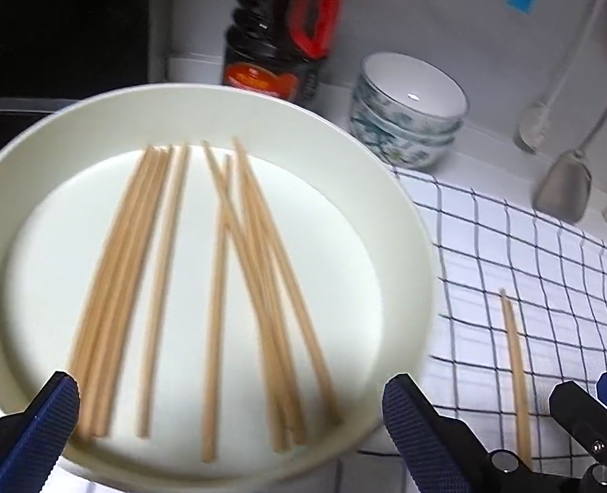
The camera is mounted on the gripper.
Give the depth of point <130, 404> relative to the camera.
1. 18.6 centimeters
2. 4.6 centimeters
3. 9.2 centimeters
1. 18.6 centimeters
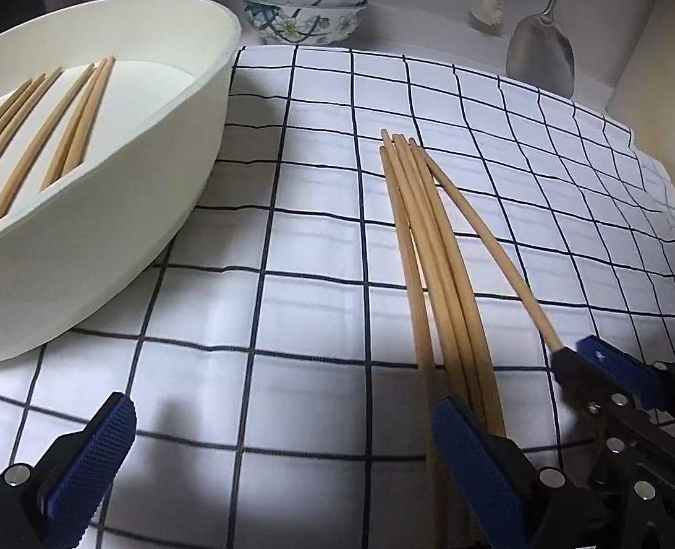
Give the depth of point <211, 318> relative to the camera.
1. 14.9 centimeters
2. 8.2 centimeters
1. 14.9 centimeters
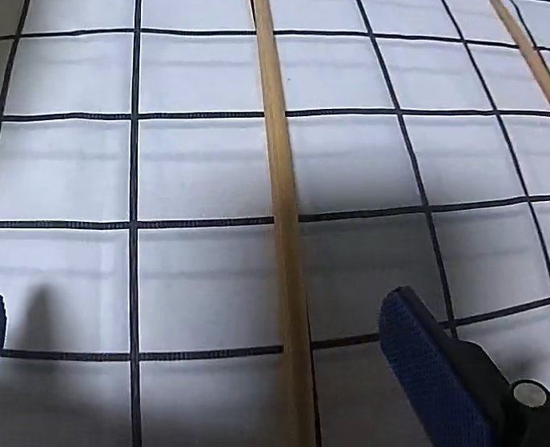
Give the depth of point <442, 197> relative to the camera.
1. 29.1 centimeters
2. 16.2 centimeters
2. 16.2 centimeters
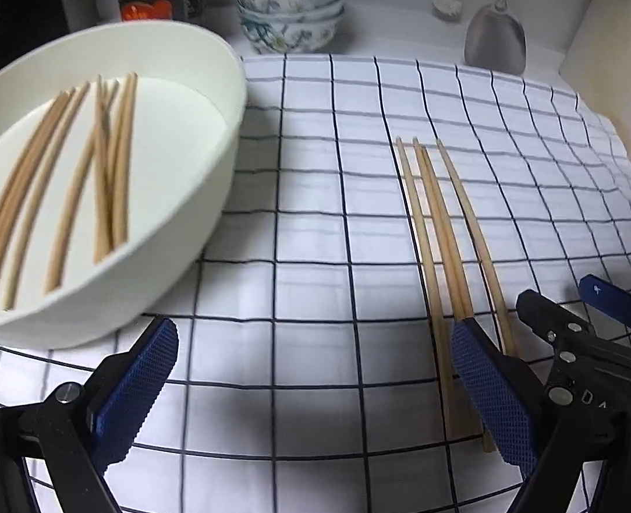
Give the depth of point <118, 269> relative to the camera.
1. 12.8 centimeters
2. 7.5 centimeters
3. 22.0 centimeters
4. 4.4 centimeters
1. 12.8 centimeters
